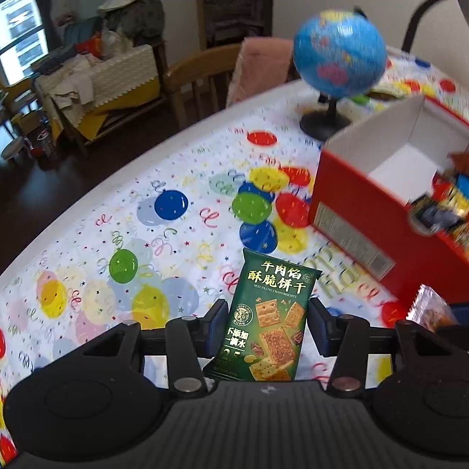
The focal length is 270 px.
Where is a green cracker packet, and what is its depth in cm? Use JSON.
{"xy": [268, 320], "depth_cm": 14.9}
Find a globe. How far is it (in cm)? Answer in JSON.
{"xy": [338, 54], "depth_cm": 26.7}
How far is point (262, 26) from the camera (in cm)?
215.5
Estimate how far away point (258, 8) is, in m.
2.200
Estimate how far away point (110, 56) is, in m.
1.249
